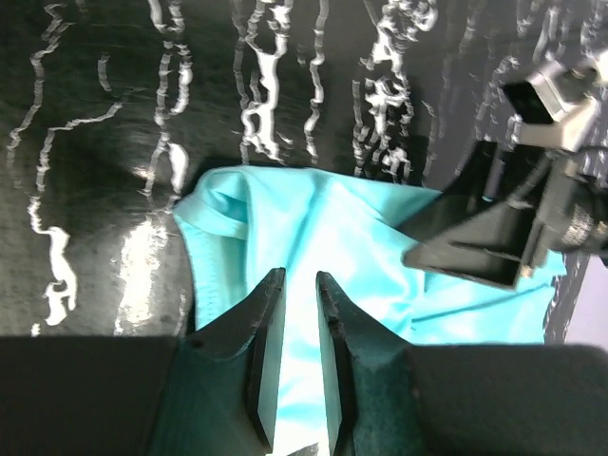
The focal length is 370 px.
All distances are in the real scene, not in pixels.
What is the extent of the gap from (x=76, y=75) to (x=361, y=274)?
215 millimetres

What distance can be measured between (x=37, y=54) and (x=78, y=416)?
7.44 inches

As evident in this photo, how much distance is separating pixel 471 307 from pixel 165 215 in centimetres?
37.7

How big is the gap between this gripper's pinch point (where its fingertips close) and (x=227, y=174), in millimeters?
87

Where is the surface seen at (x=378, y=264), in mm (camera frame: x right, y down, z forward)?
(58, 26, 293)

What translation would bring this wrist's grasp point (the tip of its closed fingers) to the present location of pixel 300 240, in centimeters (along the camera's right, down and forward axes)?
(-0.1, -1.3, 8.8)

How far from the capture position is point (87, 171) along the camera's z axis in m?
0.183

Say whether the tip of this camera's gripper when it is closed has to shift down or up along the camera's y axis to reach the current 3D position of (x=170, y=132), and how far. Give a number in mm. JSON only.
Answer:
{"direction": "up", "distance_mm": 73}

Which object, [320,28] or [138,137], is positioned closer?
[138,137]

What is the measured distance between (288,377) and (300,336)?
4.2 cm

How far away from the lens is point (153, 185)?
0.203 metres

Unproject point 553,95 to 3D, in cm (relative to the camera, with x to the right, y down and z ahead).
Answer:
(17.3, -9.5, 25.5)

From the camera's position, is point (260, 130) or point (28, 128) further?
point (260, 130)

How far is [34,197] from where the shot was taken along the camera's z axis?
6.82 inches

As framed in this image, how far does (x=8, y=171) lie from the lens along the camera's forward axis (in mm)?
165

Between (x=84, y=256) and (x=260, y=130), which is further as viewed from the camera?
(x=260, y=130)

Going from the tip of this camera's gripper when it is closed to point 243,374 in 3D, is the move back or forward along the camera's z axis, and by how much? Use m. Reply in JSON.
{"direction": "back", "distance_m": 0.086}

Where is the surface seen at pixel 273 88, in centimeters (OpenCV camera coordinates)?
(-2.0, -8.9, 23.0)

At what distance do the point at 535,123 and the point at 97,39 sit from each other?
29.4cm

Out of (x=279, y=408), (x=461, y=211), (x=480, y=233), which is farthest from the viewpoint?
(x=461, y=211)

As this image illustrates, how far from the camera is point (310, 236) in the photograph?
0.784ft

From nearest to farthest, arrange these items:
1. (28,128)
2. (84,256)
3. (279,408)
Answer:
(28,128)
(84,256)
(279,408)

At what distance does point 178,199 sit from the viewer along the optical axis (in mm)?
213

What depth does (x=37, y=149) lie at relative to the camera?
0.556ft

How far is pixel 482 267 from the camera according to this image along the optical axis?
27.1cm

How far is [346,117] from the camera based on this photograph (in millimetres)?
268

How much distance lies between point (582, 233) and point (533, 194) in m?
0.061
